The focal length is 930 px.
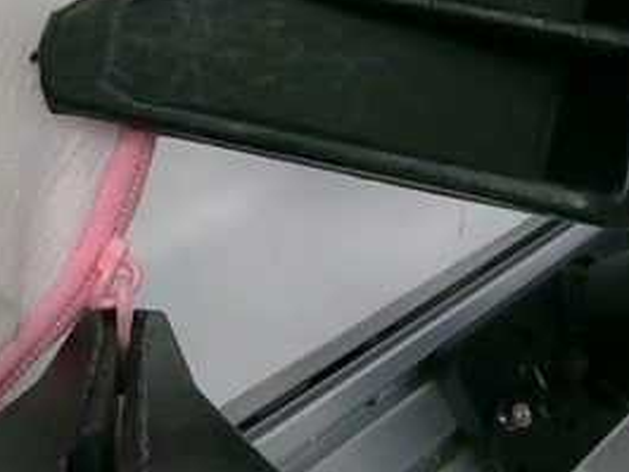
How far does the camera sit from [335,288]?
36.3 centimetres

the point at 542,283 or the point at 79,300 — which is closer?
the point at 79,300

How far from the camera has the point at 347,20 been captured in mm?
127

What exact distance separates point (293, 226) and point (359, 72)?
0.232m

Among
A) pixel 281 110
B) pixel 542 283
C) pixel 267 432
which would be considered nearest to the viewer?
pixel 281 110

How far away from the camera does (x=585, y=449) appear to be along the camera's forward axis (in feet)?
1.322

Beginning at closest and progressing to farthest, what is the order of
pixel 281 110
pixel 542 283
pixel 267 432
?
pixel 281 110 → pixel 267 432 → pixel 542 283

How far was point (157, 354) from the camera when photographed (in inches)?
4.67

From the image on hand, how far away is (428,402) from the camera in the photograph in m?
0.375

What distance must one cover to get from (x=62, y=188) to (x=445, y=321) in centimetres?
28.1

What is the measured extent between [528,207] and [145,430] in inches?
2.48

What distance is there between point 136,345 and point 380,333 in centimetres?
25.5

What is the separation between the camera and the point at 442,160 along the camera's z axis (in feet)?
0.430

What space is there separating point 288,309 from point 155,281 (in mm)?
56

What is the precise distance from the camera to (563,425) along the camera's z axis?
399 mm

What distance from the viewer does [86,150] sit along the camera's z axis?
12.3cm

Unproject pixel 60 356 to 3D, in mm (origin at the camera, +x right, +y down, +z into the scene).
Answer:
(-32, 16, 116)

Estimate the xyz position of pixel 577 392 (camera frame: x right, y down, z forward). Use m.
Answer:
(0.108, 0.065, 0.410)

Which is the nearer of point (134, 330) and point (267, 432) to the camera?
point (134, 330)

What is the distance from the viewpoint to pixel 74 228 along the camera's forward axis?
4.86 inches

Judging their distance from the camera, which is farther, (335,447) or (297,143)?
(335,447)

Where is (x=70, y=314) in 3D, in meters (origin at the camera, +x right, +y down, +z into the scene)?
(-0.035, 0.011, 0.129)
